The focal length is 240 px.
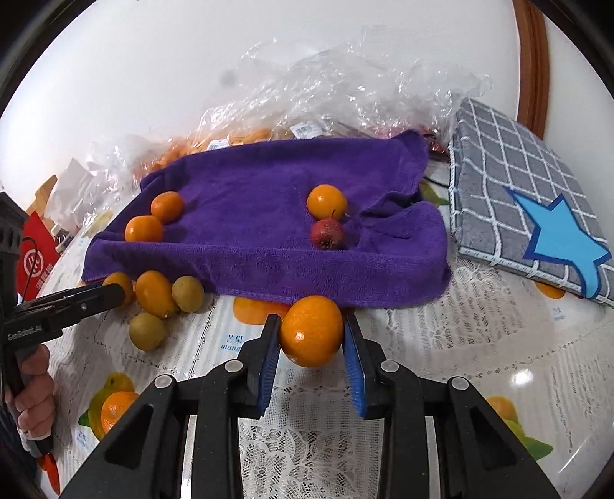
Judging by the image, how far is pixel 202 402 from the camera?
54 mm

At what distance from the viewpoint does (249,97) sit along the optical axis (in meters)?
0.345

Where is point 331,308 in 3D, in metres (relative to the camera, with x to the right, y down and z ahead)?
(0.009, 0.022, 0.108)

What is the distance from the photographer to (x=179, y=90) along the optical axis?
0.355 metres

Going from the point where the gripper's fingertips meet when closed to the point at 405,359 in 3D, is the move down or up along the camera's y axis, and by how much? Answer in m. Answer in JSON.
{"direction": "down", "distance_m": 0.019}

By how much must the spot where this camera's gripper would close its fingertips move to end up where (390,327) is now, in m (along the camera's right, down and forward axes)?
(0.047, 0.004, 0.005)

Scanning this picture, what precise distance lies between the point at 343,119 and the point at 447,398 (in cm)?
34.8

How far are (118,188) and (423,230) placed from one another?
488mm

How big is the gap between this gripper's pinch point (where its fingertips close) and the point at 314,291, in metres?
0.022

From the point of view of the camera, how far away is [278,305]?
155mm

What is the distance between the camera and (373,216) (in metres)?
0.181

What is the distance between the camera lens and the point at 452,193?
192mm

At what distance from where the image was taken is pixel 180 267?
15.8cm

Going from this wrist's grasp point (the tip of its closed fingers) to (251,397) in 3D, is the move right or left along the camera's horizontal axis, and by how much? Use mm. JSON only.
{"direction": "left", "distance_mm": 20}

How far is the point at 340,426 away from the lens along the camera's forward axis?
98 mm

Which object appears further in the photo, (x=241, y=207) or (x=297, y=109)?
(x=297, y=109)

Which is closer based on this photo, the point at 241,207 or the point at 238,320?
the point at 238,320

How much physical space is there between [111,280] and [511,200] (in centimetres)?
39.0

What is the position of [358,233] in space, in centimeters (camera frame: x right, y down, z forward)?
(3.6, -2.1, 17.9)

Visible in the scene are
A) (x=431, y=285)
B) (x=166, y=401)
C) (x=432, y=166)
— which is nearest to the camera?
(x=166, y=401)

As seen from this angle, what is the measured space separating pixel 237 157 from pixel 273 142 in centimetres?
5.7

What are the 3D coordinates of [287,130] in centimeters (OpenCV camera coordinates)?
(-3.6, -19.7, 31.8)

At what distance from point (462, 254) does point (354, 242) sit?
86 mm

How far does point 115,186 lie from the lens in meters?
0.318

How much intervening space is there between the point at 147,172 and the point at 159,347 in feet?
1.177

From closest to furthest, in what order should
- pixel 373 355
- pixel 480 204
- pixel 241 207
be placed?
pixel 373 355, pixel 480 204, pixel 241 207

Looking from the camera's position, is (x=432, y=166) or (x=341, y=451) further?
(x=432, y=166)
